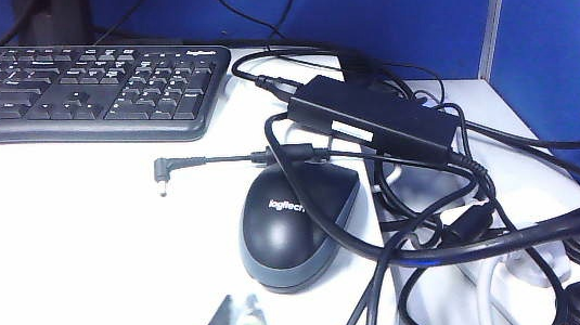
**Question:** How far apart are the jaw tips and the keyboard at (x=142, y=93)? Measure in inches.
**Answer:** ~14.4 inches

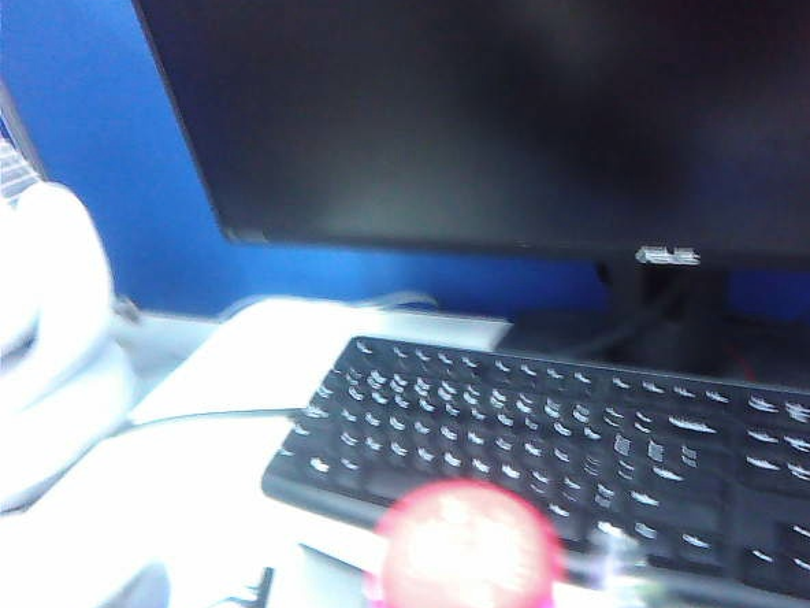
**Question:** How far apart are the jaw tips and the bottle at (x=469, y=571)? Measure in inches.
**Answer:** ~0.7 inches

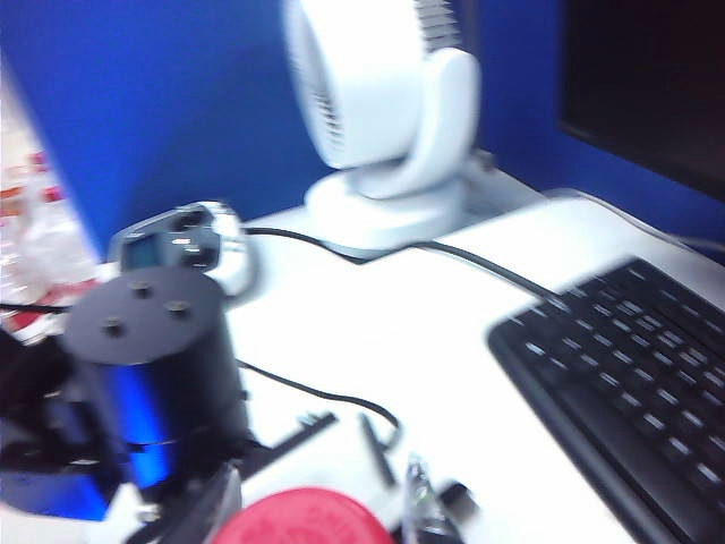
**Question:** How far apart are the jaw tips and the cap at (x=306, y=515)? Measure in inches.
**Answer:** ~0.5 inches

